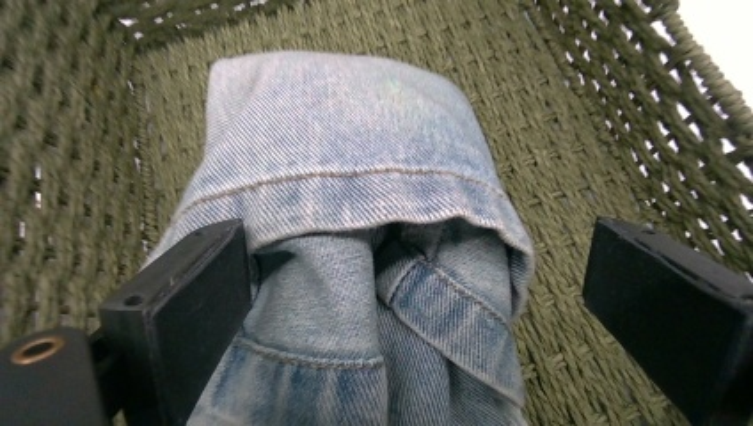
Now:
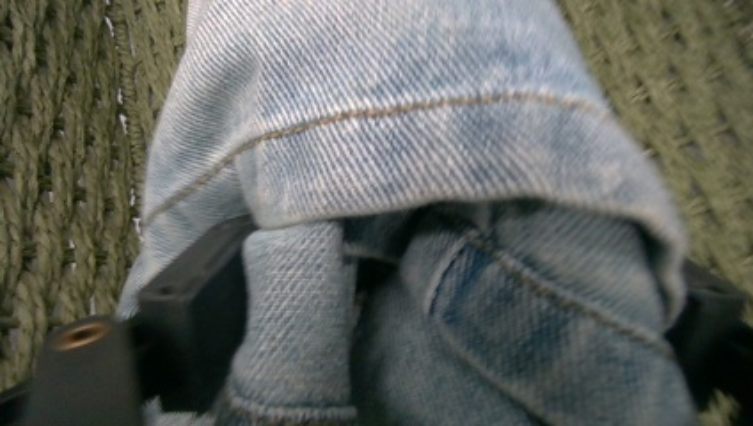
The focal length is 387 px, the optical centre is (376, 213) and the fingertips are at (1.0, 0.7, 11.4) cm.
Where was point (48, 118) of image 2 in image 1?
[91, 161]
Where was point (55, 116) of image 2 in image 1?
[95, 160]
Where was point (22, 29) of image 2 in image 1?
[76, 96]
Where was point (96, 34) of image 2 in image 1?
[122, 95]
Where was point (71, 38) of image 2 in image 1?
[106, 99]
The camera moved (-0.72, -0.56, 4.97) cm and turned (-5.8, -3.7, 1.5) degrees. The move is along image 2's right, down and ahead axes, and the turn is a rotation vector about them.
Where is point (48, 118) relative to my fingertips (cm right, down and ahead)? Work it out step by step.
In image 1: (91, 161)
Lens distortion: small
Without the rotation = (91, 161) rotated by (5.8, 3.7, -1.5) degrees = (122, 131)
Disparity in x = 122 − 48 = 74 px
Pixels from centre = 122 − 376 = -254 px
Depth = (focal length × move right − pixels from centre × move ahead) / disparity = (387 × (-0.72) − (-254) × 4.97) / 74 = (-278.64 − (-1262.38)) / 74 = 983.74 / 74 = 13.3 cm
Right of the camera = (x − centre x) × depth / focal length = (48 − 376) × 13.3 / 387 = -11.3 cm
Down from the camera = (y − centre y) × depth / focal length = (118 − 213) × 13.3 / 387 = -3.3 cm
From the fingertips = (right, down, depth) − fingertips = (-11.3, -3.3, 13.3) − (1.0, 0.7, 11.4) = (-12.3, -4.0, 1.9) cm
Would the fingertips close on that exact spot? no
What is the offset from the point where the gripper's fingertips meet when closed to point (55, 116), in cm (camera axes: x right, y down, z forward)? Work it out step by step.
In image 1: (95, 160)
Lens distortion: small
Without the rotation = (95, 160) rotated by (5.8, 3.7, -1.5) degrees = (125, 130)
Disparity in x = 125 − 55 = 70 px
Pixels from centre = 125 − 376 = -251 px
Depth = (focal length × move right − pixels from centre × move ahead) / disparity = (387 × (-0.72) − (-251) × 4.97) / 70 = (-278.64 − (-1247.47)) / 70 = 968.83 / 70 = 13.8 cm
Right of the camera ≈ -11.6 cm
Down from the camera ≈ -3.5 cm
From the fingertips = (right, down, depth) − fingertips = (-11.6, -3.5, 13.8) − (1.0, 0.7, 11.4) = (-12.6, -4.2, 2.4) cm
Would the fingertips close on that exact spot? no
